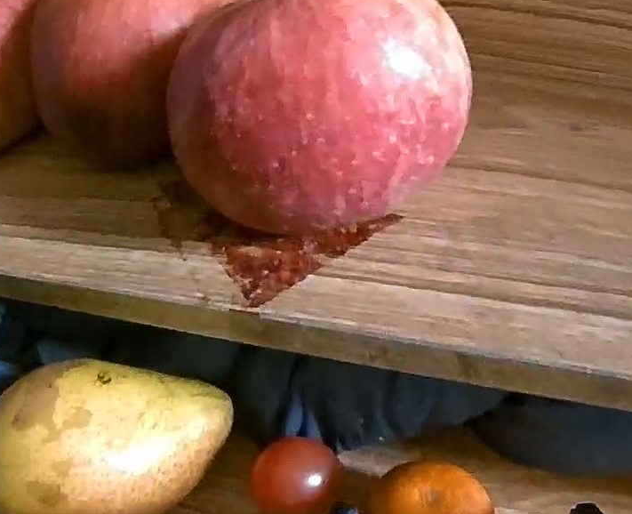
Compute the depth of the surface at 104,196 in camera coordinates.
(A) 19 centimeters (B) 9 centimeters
(A)
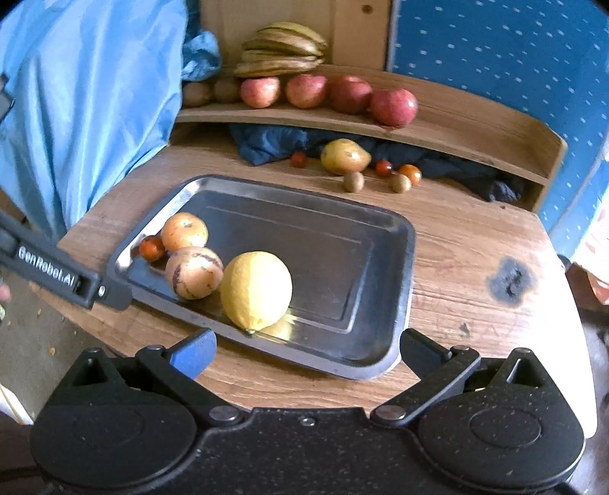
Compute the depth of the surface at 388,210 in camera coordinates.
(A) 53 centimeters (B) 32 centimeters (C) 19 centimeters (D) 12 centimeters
(B)
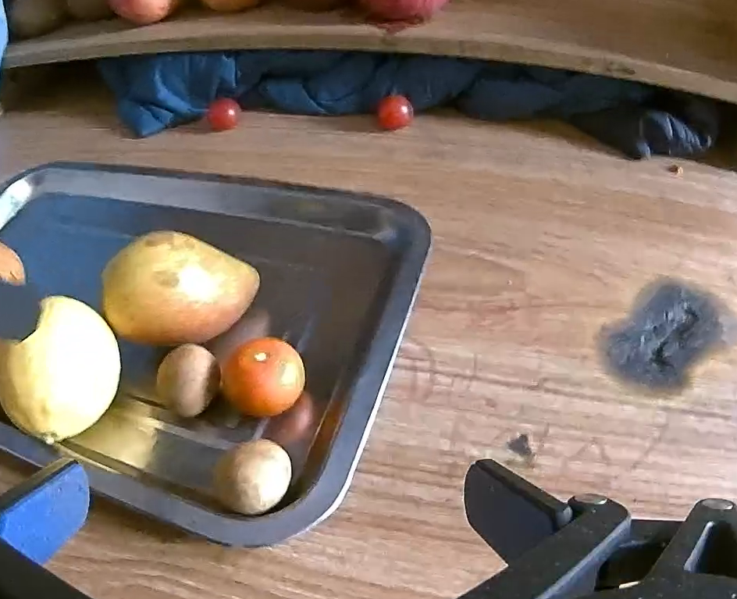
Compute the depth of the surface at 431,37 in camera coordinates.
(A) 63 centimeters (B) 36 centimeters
(B)
